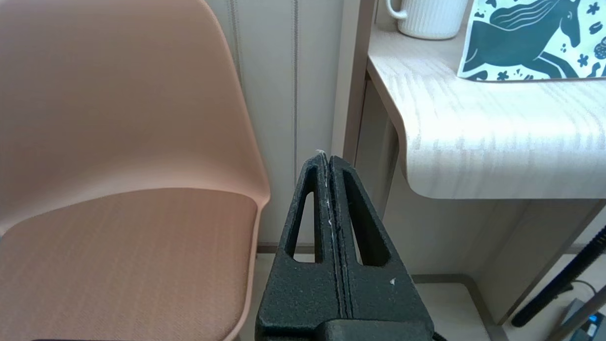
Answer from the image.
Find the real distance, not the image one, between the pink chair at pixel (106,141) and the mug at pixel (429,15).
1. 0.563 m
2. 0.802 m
1

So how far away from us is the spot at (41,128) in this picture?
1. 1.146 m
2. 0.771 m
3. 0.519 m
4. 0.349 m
3

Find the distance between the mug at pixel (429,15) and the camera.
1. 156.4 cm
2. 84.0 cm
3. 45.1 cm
3

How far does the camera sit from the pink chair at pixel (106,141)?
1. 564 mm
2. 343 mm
1

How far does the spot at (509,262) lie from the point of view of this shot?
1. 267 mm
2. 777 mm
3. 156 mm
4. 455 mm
2

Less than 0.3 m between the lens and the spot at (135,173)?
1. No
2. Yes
1

